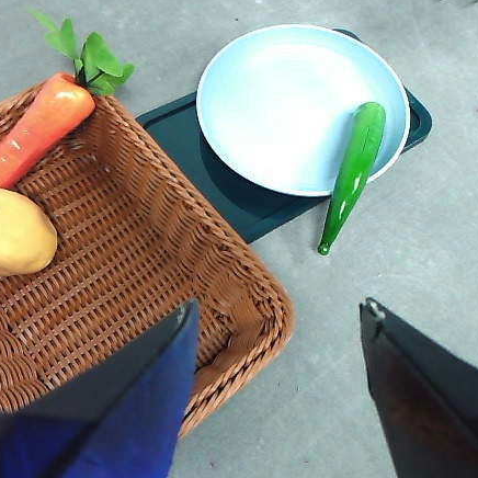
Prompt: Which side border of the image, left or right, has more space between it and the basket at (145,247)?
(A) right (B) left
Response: (A) right

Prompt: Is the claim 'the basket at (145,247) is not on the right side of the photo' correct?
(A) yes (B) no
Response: (A) yes

